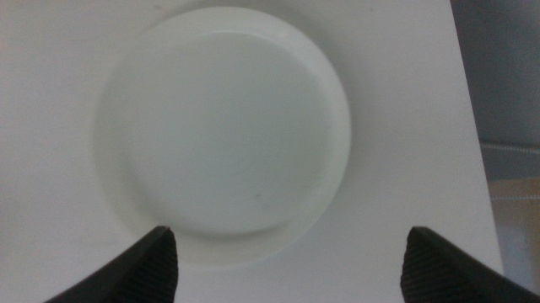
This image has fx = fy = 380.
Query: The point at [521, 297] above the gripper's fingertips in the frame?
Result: no
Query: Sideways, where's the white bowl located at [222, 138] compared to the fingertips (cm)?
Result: 4.2 left
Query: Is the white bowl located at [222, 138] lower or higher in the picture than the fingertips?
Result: higher
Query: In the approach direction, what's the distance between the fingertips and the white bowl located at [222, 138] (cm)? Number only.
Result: 17.3
